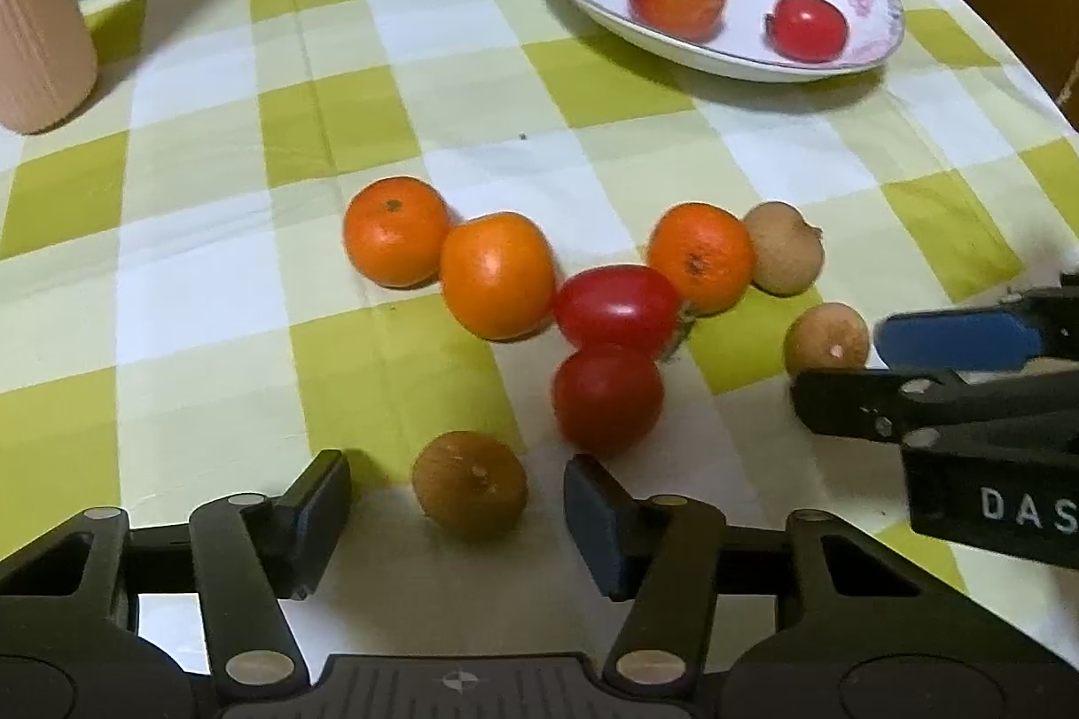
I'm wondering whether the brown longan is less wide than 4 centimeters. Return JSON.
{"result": true}
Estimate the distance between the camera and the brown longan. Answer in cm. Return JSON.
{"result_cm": 15}
